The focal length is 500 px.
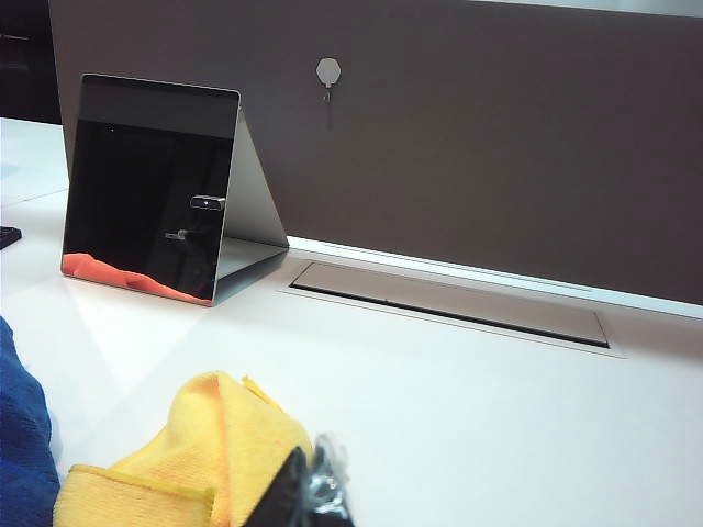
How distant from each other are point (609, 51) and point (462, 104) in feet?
0.54

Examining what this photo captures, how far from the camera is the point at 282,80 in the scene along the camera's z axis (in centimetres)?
65.1

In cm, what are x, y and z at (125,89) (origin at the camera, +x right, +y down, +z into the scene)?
(-25.4, -18.9, 55.1)

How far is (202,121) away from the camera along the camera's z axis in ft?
1.75

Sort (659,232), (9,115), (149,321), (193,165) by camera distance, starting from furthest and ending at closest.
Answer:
(9,115), (659,232), (193,165), (149,321)

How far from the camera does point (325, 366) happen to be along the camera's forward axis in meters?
0.45

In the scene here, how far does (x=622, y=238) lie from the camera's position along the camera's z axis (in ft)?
2.04

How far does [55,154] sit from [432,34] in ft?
3.27

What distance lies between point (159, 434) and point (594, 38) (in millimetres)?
578

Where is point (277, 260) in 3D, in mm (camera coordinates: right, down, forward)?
(-111, -2, 685)

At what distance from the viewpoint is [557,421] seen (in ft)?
1.35

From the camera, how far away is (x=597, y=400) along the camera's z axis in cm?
44.4

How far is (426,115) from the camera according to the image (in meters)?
0.62

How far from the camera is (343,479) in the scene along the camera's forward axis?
0.33 meters

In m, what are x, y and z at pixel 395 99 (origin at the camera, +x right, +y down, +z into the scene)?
(0.048, -0.203, 0.626)

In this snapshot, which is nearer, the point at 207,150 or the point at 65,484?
the point at 65,484

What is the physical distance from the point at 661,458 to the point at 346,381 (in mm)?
250

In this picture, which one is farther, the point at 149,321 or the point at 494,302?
the point at 494,302

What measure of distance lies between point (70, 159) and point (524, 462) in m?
0.75

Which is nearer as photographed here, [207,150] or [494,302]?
[207,150]

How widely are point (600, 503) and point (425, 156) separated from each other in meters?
0.43

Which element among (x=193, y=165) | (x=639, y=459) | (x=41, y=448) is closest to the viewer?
(x=41, y=448)

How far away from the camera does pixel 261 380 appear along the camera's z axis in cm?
42.5
